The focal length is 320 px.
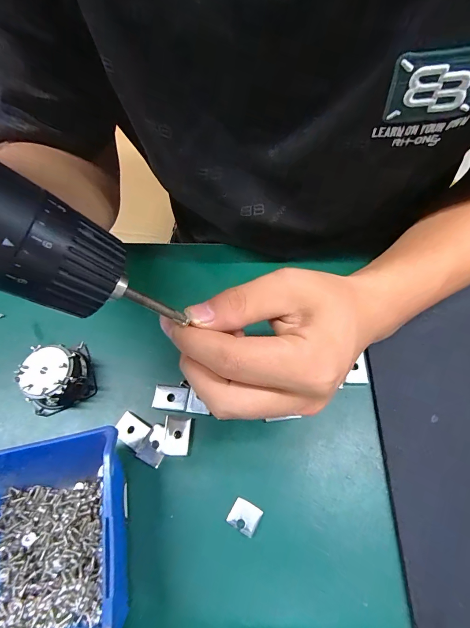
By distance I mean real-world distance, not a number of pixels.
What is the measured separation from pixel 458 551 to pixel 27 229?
29.2 cm

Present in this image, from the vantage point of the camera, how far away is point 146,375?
275 mm

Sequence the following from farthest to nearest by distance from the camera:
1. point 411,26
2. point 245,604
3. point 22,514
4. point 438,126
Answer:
1. point 22,514
2. point 245,604
3. point 438,126
4. point 411,26

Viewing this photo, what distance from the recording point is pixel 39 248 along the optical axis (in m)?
0.091

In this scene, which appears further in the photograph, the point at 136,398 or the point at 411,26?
the point at 136,398

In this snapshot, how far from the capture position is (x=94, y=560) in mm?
209

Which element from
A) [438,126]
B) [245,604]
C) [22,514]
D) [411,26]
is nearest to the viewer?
[411,26]

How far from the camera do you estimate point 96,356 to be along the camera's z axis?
28.5 cm

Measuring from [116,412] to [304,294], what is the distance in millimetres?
191

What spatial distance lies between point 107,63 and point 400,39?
156 millimetres

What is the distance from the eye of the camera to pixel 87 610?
19.8cm

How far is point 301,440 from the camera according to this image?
0.798 feet

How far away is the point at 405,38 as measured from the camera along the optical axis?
5.70 inches

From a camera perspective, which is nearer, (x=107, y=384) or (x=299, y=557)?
(x=299, y=557)

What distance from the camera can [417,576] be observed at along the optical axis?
20.0cm

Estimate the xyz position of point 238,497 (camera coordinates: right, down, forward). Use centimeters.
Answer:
(0.3, 13.1, 22.7)

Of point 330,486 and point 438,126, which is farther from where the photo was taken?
point 330,486

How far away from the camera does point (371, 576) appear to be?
203 millimetres

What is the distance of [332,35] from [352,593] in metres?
0.311

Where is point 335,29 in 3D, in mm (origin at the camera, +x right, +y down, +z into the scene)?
(47, -132, 148)

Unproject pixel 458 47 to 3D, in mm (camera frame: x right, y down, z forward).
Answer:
(101, -121, 144)

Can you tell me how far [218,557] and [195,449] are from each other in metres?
0.069

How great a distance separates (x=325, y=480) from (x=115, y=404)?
0.175m
